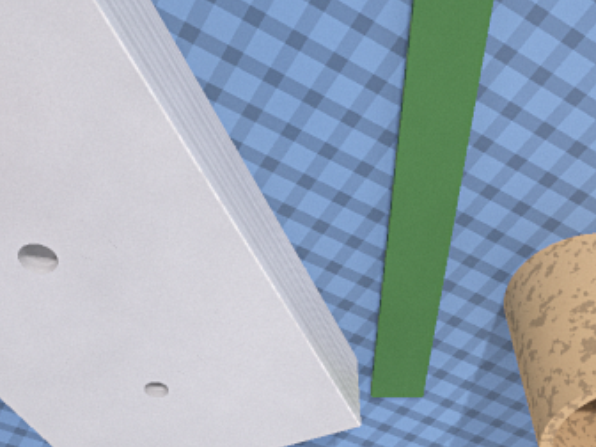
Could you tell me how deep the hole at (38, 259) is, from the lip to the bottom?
0.7 centimeters.

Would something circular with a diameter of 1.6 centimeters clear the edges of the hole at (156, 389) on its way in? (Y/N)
N.

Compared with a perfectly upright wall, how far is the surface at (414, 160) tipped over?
90°.

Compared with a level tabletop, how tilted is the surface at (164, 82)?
90°.

